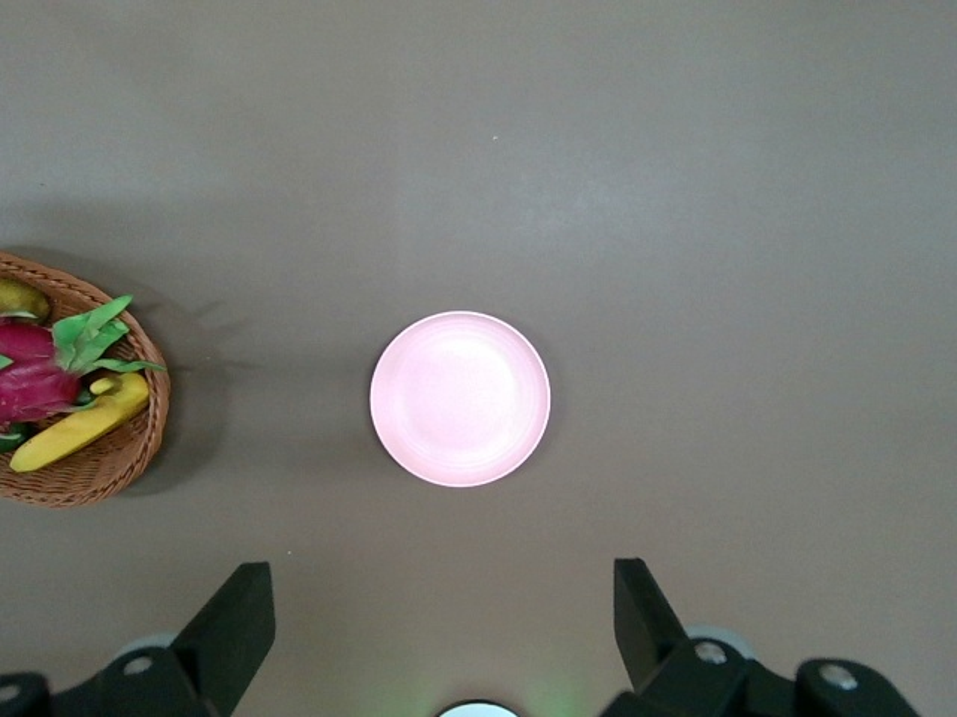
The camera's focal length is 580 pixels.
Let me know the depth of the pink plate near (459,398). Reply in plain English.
From the lens, the pink plate near (459,398) is about 65.0 centimeters away.
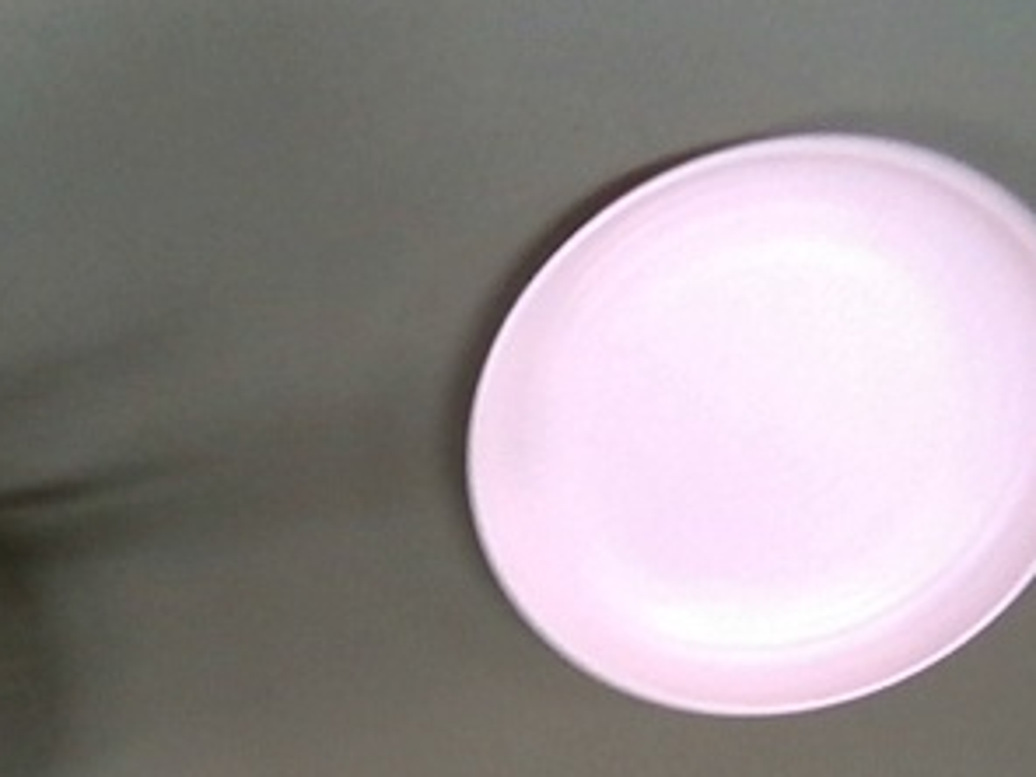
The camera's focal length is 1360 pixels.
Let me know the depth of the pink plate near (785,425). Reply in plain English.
From the lens, the pink plate near (785,425) is about 44.0 centimeters away.
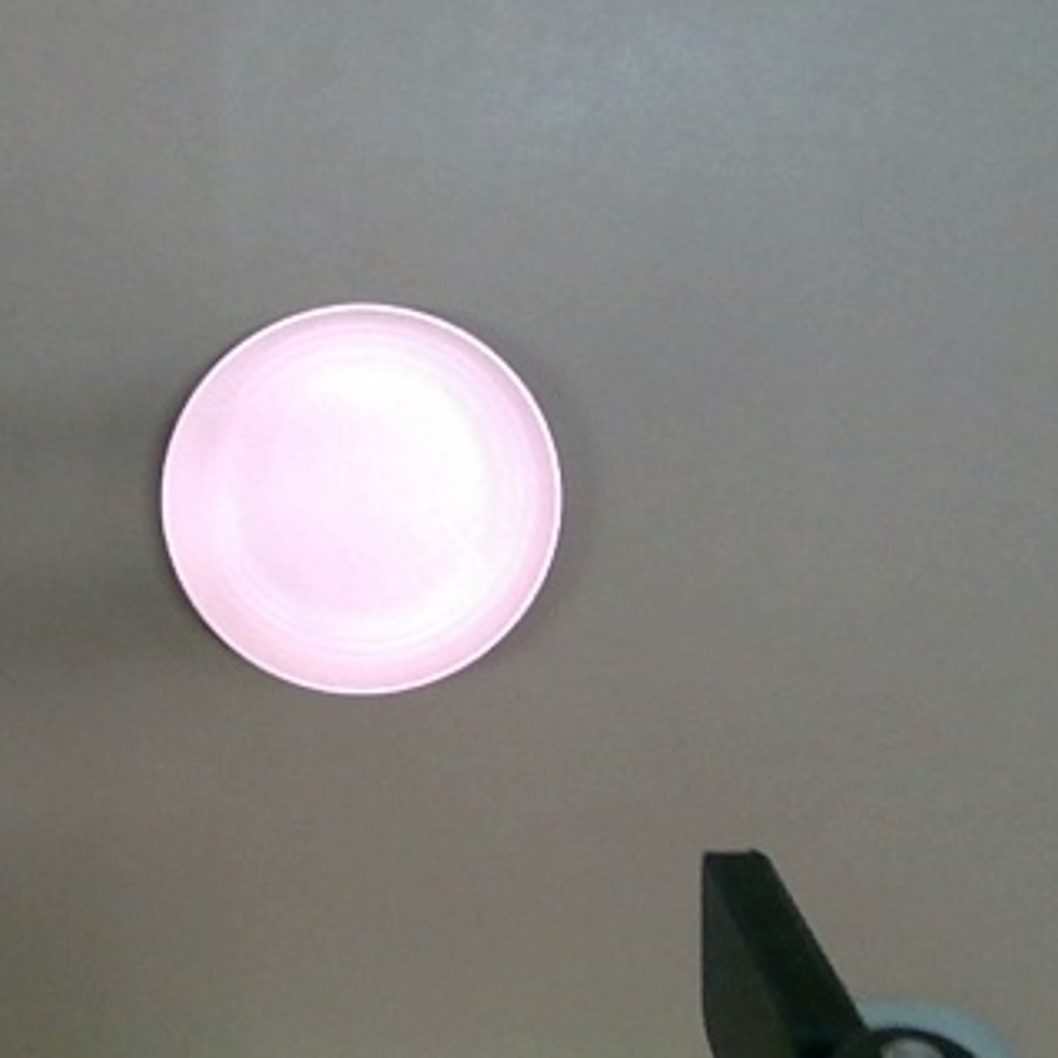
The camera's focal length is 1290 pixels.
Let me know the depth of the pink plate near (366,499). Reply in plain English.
From the lens, the pink plate near (366,499) is about 64.9 centimeters away.
